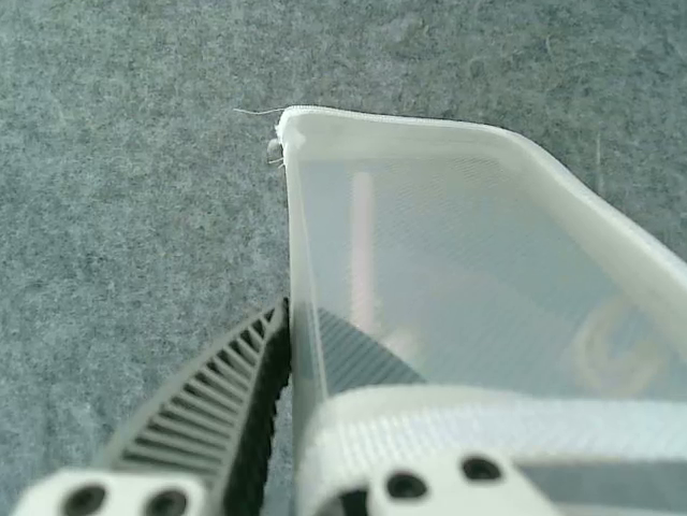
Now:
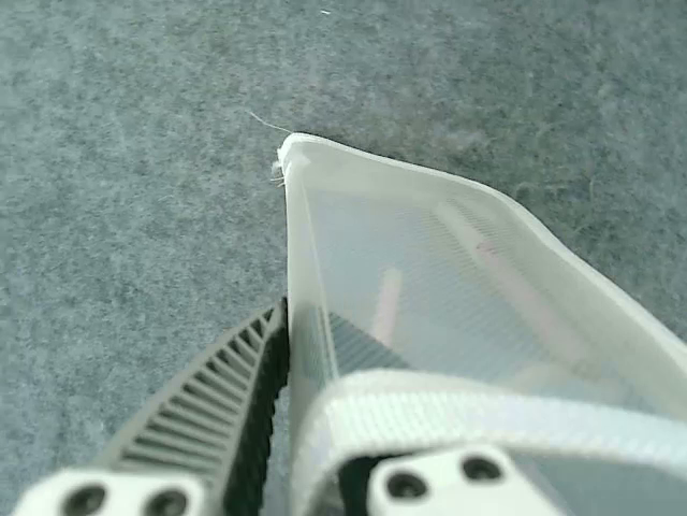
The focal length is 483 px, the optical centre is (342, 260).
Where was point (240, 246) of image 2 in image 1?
[200, 191]
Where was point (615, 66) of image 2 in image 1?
out of view
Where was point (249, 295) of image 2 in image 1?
[220, 238]
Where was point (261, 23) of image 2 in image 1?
out of view
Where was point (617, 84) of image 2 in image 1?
out of view
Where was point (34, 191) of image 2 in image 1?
out of view
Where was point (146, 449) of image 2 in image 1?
on the gripper
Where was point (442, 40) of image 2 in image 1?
out of view
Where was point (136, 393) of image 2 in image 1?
[121, 367]
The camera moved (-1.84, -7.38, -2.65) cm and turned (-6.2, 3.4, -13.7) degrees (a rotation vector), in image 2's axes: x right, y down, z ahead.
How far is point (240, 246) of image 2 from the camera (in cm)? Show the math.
Match in image 1: (200, 191)
Lens distortion: small
With the camera's turn undone = (200, 191) rotated by (6.2, -3.4, 13.7) degrees = (192, 98)
Parallax in y = 98 − 246 = -148 px
Pixels from centre = 98 − 260 = -162 px
Depth = (focal length × move down − pixels from centre × move ahead) ÷ parallax = (483 × (-7.38) − (-162) × (-2.65)) ÷ (-148) = (-3564.54 − 429.3) ÷ (-148) = -3993.84 ÷ (-148) = 27.0 cm
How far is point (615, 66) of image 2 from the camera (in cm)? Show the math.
Match in image 1: out of view, so can't triangulate
Estimated depth ≈ 30.5 cm
